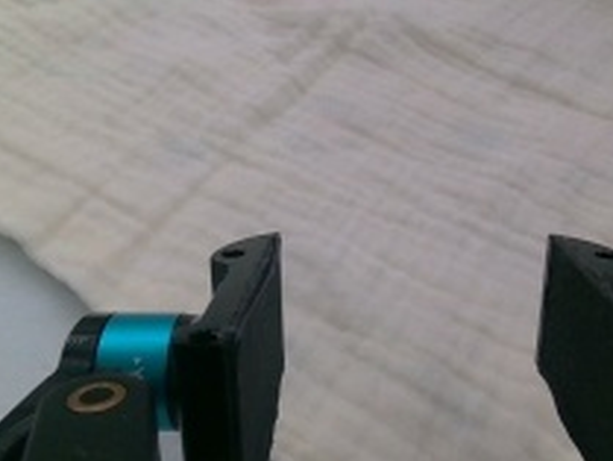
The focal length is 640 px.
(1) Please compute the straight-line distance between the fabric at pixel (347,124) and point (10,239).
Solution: 10.9 cm
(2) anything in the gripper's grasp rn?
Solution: Nothing, jaws are open and empty
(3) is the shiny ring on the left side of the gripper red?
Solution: No, that ring is teal blue.
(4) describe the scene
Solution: Two black gripper fingers stick up from the bottom of the frame, with a metallic teal cylindrical part next to the left one. Behind them is a pale, wrinkled cloth that fills most of the view. A smooth light grey surface shows at the left edge.
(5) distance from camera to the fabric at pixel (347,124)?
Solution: 21.6 cm
